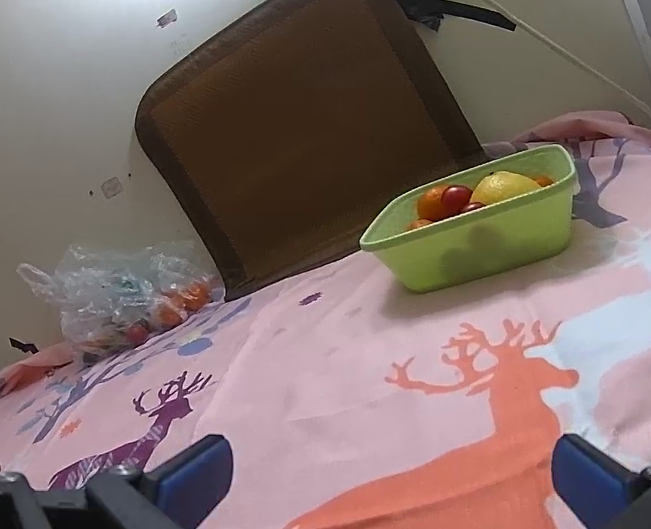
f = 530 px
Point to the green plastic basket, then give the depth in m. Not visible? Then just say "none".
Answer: (474, 253), 0.381 metres
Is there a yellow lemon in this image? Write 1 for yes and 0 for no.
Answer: 1
